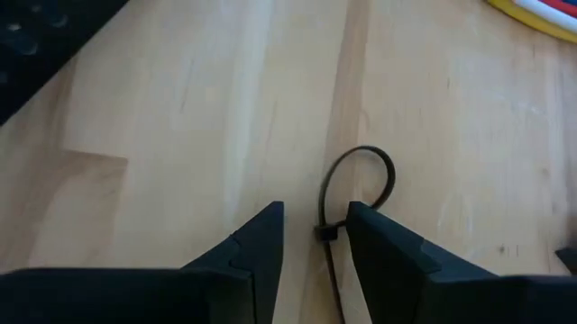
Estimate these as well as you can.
point [12, 117] z-depth (metres): 0.105
point [408, 174] → the thin dark looped ziptie at [360, 184] length (metres): 0.021
the thin dark looped ziptie at [360, 184] distance from viewpoint (metres): 0.113
